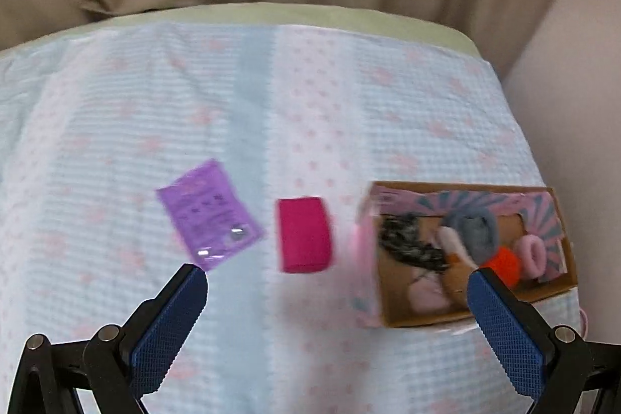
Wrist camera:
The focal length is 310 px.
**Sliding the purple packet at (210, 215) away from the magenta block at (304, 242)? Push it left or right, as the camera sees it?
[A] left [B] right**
A

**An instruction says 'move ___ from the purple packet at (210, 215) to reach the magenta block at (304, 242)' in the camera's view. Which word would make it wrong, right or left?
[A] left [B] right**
A

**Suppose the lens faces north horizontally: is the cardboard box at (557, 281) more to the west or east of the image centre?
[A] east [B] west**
A

